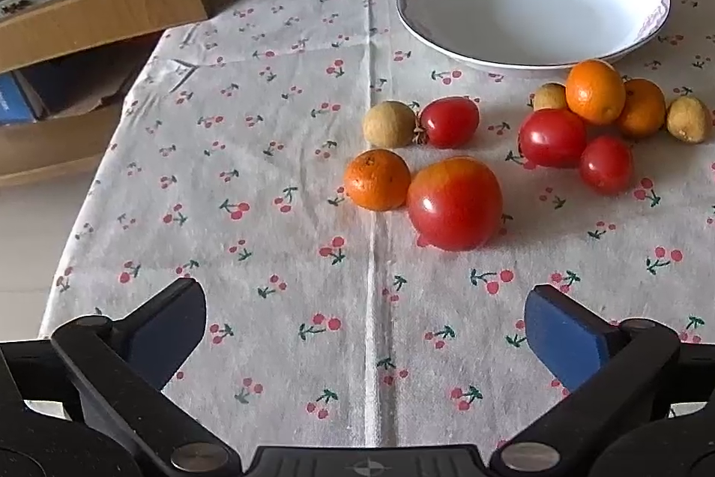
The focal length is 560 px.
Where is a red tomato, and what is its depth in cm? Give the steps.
Pixel: (454, 199)
Edge pixels: (410, 219), (501, 191)
Apparent size = √((501 − 410)² + (219 − 191)²) = 95 px
Physical size ≈ 4.2 cm
Distance = focal length × physical size / apparent size = 560 × 4.2 / 95 = 24.8 cm
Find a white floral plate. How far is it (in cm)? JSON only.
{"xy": [525, 2], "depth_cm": 38.6}
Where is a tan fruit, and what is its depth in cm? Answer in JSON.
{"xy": [688, 121], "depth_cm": 25.7}
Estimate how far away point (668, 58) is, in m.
0.322
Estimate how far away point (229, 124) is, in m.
0.359
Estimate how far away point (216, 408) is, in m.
0.220
